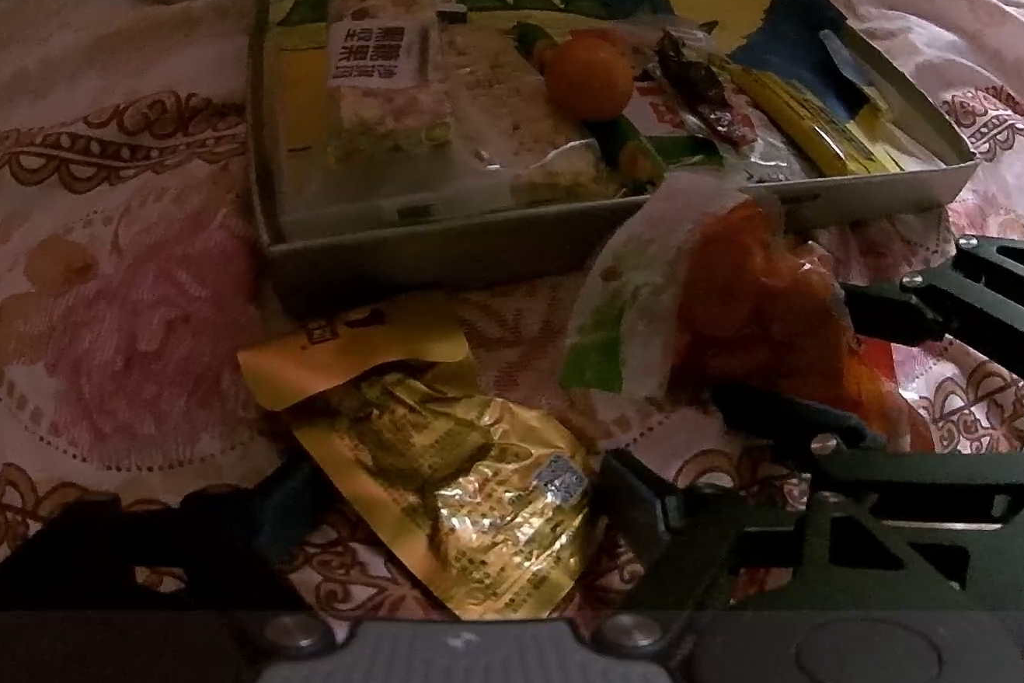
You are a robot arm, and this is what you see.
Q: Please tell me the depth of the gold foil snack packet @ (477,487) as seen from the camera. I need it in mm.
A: Roughly 140 mm.
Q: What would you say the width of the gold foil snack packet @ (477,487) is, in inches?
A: Roughly 1.8 in.
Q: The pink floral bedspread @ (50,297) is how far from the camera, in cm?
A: Roughly 16.6 cm.
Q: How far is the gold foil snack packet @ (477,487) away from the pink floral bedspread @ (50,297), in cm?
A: Roughly 16.0 cm.
